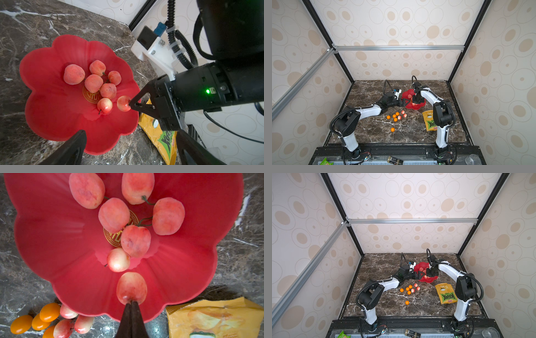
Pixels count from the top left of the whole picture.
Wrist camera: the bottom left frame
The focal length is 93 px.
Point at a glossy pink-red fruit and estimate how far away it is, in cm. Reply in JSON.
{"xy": [131, 287], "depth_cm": 9.4}
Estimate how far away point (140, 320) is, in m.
0.069
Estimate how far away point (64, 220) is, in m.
0.141
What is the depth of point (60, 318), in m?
0.215
